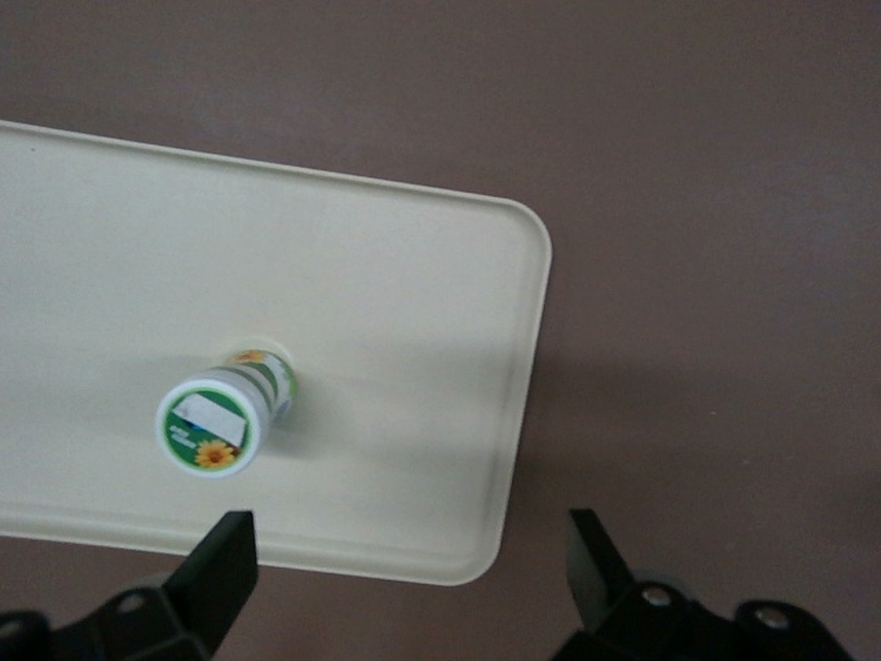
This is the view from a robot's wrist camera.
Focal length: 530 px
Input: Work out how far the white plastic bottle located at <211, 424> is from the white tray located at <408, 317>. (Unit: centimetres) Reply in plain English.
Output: The estimated distance from the white tray located at <408, 317> to the white plastic bottle located at <211, 424> is 13.8 cm.
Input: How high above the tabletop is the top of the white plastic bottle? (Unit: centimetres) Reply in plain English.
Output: Measured up from the tabletop, the highest point of the white plastic bottle is at 8.7 cm.
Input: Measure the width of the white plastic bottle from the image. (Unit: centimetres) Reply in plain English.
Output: To grasp the white plastic bottle, the gripper must open about 4.9 cm.
